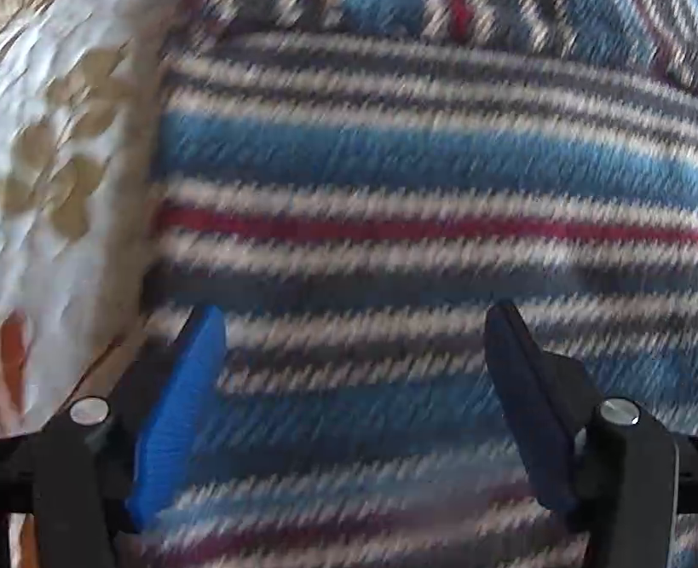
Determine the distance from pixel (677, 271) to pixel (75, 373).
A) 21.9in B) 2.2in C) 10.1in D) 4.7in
C)
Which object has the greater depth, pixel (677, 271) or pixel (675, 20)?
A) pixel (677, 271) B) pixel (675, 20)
B)
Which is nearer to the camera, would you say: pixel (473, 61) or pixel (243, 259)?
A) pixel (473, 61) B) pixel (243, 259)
B)
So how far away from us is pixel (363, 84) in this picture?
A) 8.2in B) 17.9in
A)
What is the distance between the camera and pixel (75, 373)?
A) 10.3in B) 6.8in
B)
